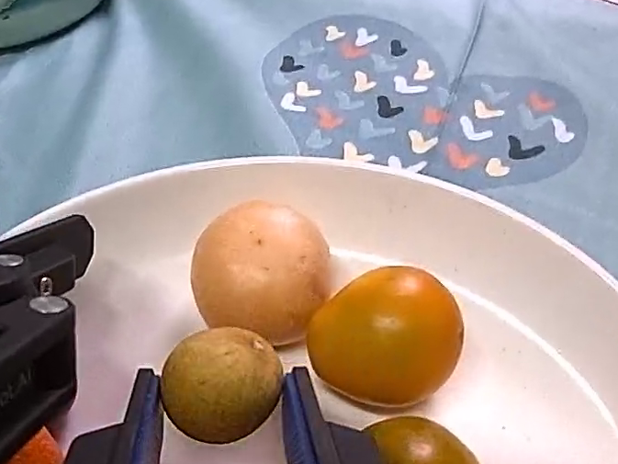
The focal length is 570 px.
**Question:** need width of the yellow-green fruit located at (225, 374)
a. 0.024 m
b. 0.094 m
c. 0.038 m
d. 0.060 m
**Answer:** a

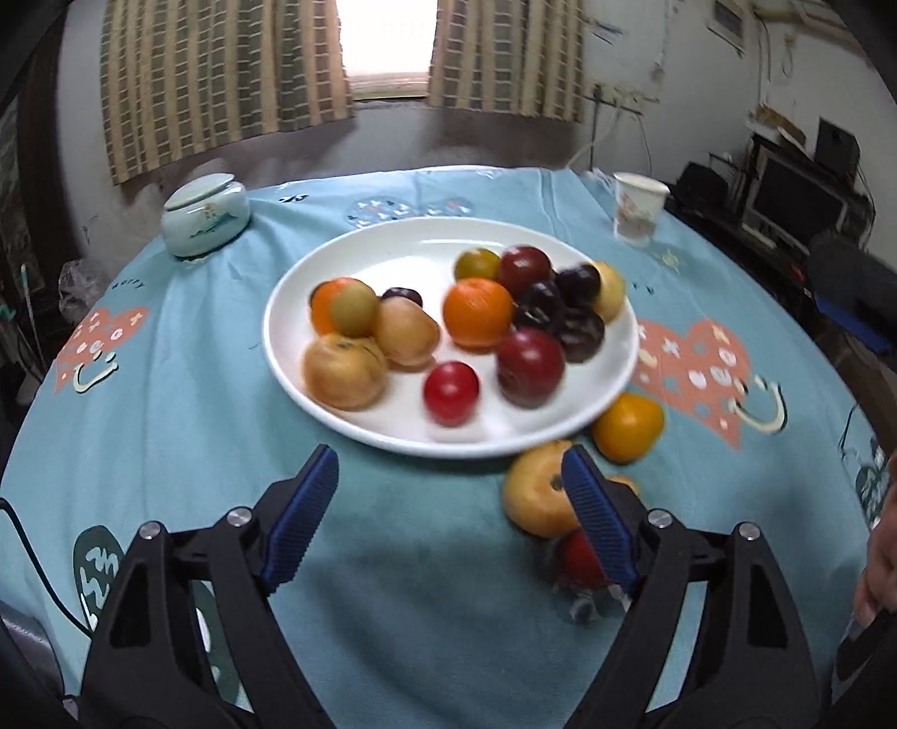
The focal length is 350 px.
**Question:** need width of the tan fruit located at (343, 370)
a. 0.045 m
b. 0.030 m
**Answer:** a

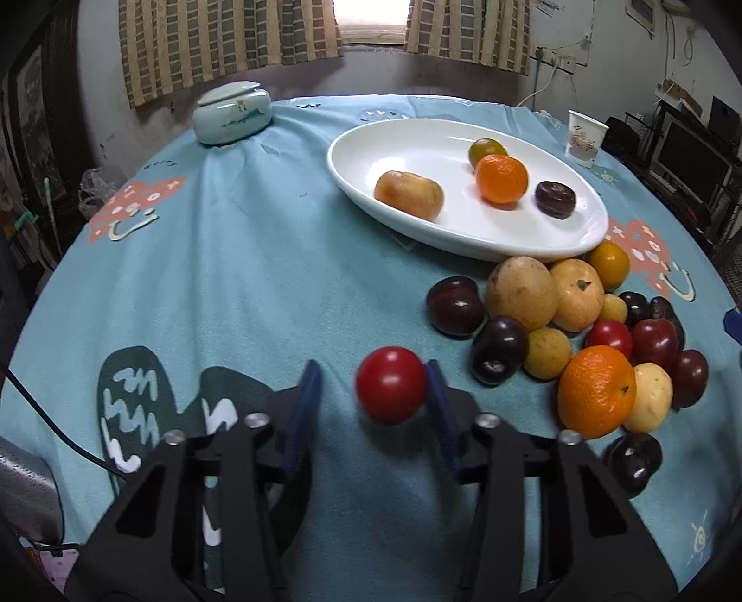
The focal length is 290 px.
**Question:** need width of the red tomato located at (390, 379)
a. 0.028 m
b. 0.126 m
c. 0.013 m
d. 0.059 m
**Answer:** a

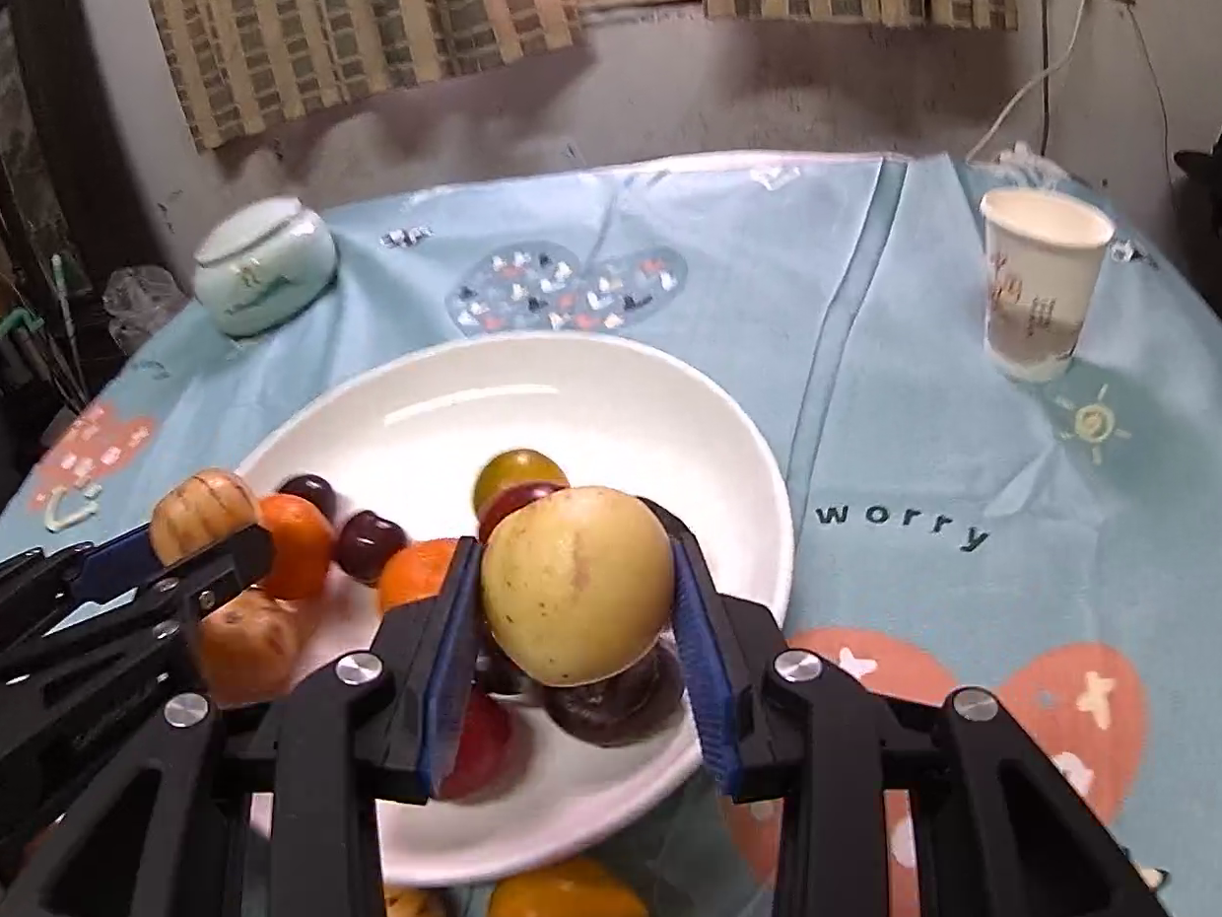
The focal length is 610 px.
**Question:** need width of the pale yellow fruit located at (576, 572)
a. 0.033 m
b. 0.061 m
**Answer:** a

